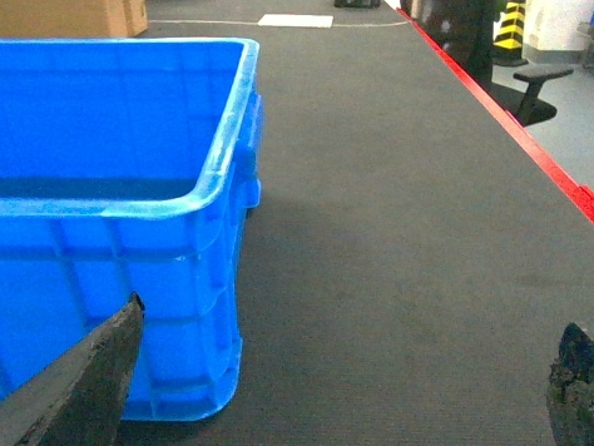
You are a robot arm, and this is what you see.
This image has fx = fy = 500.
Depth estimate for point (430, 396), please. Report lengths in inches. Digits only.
13.7
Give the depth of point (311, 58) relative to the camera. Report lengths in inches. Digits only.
42.8
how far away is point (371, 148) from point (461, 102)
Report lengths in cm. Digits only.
27.1
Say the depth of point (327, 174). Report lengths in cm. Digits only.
62.7
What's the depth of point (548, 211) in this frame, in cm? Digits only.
56.3
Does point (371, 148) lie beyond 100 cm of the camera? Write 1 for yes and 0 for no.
0
